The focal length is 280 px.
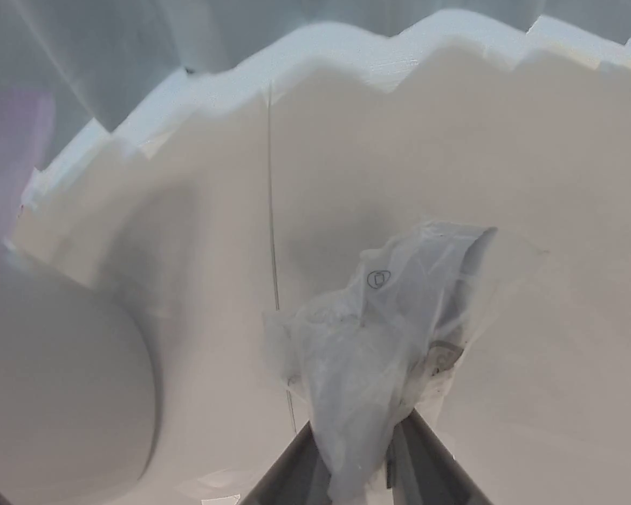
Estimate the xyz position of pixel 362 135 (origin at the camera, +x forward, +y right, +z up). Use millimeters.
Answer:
(252, 42, 111)

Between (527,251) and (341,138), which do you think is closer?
(527,251)

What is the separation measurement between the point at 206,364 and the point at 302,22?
426mm

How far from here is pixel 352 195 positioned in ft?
0.736

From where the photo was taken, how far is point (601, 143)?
17.9 cm

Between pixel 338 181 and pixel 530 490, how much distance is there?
0.267 metres

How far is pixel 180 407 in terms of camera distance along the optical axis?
18.6 centimetres

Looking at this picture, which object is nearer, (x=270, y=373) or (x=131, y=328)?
(x=270, y=373)

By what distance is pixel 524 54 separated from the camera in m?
0.260

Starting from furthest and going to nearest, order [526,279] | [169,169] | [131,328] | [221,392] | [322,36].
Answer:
[322,36] → [169,169] → [131,328] → [221,392] → [526,279]

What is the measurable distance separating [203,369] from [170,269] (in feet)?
0.314

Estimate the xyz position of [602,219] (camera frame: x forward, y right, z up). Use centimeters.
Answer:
(15.3, 23.1, 3.1)

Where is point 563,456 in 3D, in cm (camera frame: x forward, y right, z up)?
(10.3, 14.8, -12.8)

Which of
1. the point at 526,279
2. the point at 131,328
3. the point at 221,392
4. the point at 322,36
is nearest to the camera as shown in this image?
the point at 526,279

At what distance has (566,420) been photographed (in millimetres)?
112

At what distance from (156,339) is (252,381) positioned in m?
0.096

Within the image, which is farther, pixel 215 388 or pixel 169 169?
pixel 169 169

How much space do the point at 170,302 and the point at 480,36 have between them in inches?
19.58

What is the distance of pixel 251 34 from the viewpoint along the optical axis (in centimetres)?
28.9

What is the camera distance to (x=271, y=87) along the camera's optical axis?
0.327 metres

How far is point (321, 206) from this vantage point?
0.227 metres

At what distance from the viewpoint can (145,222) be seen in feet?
0.907

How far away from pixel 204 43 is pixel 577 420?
48.1cm
